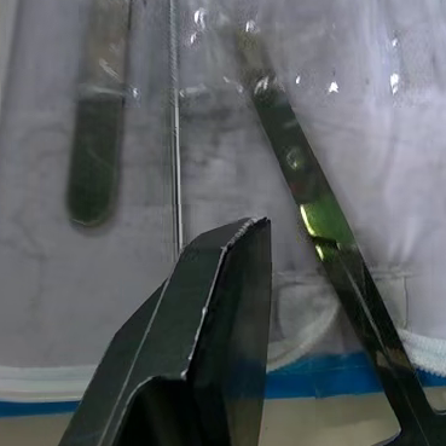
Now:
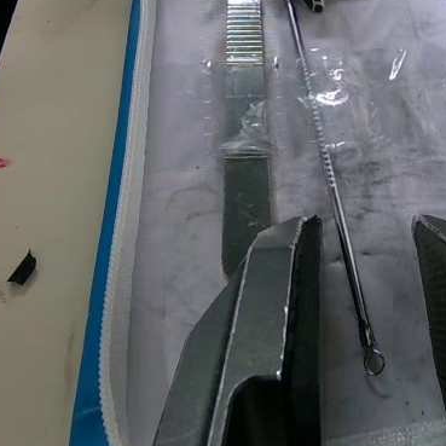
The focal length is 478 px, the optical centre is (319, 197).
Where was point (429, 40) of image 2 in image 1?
out of view
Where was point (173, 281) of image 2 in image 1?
[24, 215]
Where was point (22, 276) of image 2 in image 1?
moved
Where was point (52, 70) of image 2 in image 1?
out of view
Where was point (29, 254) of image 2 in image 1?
out of view
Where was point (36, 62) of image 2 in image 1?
out of view
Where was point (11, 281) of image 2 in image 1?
out of view
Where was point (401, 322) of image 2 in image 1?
hidden
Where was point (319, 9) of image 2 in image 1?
out of view
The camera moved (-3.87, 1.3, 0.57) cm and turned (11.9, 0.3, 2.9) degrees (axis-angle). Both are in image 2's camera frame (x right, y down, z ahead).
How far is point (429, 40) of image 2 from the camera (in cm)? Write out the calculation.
Match in image 1: out of view, so can't triangulate
Depth ≈ 13.9 cm
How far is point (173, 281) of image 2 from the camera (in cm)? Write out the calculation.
Match in image 1: (24, 215)
Lens distortion: too large to triangulate
Depth ≈ 10.3 cm
